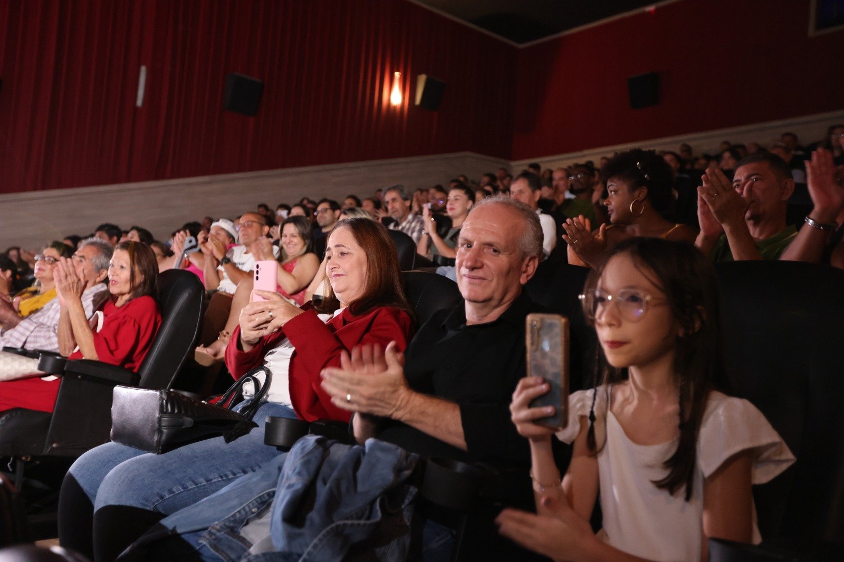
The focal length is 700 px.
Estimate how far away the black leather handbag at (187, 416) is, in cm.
166.7
